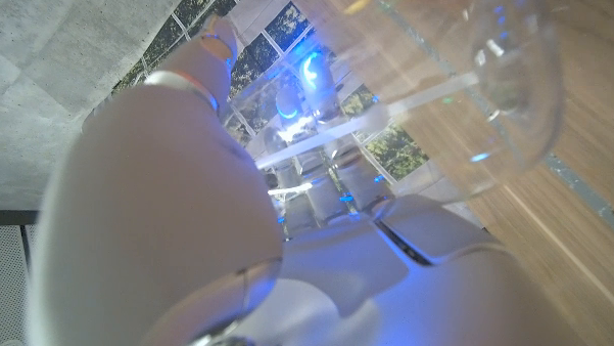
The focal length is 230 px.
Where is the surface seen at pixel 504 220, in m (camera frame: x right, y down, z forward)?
(0.302, 0.067, 0.367)

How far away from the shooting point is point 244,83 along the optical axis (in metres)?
0.690

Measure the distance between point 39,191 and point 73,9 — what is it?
0.847 metres

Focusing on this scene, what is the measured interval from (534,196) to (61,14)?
1197 mm

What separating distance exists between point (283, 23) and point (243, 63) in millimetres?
161

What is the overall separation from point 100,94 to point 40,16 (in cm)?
28.4

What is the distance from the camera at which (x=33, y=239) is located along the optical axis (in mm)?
1021

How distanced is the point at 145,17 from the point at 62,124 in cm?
54.1

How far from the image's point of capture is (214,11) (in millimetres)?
781

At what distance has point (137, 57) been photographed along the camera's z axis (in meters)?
0.888

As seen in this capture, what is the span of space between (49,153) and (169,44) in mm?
714

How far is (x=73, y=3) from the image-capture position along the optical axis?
680 mm

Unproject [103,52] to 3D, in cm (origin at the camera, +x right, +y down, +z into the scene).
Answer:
(-75.1, -40.6, 81.2)

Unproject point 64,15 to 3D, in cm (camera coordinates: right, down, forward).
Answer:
(-75.9, -45.1, 68.7)

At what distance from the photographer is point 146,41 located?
0.873 m

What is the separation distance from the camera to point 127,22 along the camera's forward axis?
79.3cm

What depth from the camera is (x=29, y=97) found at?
77.0 centimetres

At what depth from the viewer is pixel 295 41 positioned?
0.658m
